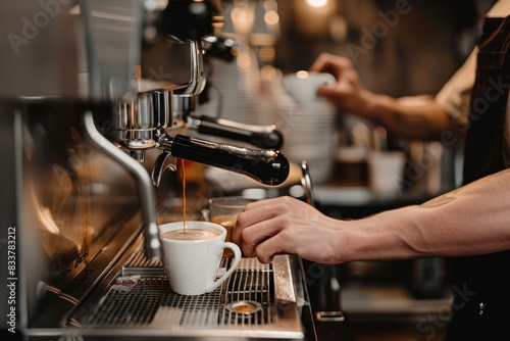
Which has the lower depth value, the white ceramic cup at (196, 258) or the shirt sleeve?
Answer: The white ceramic cup
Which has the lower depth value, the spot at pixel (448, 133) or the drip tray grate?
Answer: The drip tray grate
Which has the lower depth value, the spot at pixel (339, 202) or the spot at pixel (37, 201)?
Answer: The spot at pixel (37, 201)
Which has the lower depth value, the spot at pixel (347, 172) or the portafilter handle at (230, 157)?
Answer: The portafilter handle at (230, 157)
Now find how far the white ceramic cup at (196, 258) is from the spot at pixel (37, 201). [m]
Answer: Approx. 0.18 m
